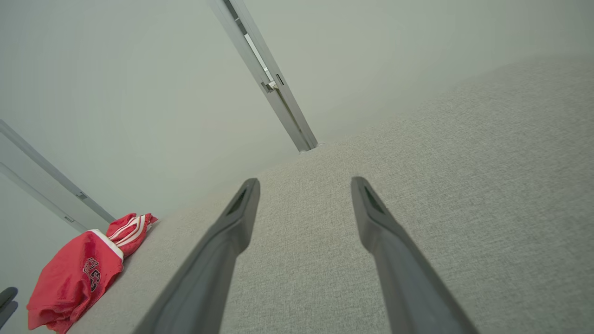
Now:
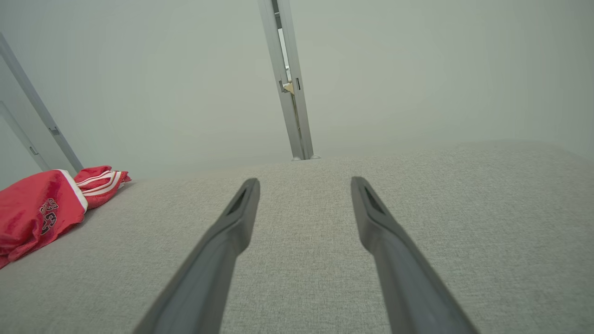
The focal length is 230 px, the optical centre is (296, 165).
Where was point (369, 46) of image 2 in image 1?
[337, 17]
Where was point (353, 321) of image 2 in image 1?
[377, 300]
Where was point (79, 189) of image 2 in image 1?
[112, 242]
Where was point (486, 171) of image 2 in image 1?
[488, 106]
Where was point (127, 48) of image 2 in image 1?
[116, 100]
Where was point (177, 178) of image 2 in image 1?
[195, 205]
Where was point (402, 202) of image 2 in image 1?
[406, 165]
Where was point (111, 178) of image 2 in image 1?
[137, 223]
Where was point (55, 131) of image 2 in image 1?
[82, 196]
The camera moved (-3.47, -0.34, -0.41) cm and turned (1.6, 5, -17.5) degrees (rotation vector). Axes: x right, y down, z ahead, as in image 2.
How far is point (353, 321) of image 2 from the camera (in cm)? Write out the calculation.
In image 1: (377, 300)
Lens distortion: small
Corrected for the turn = (377, 300) rotated by (-1.6, -5, 17.5) degrees = (312, 321)
Disparity in x = 312 - 353 = -41 px
Pixels from centre = 312 - 296 = 16 px
Depth = (focal length * move right - pixels from centre * move ahead) / disparity = (230 * (-3.47) - 16 * (-0.41)) / (-41) = (-798.1 - (-6.56)) / (-41) = -791.54 / (-41) = 19.3 cm
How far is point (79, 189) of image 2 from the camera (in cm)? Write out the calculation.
In image 1: (112, 242)
Lens distortion: too large to triangulate
Estimated depth: about 44.9 cm
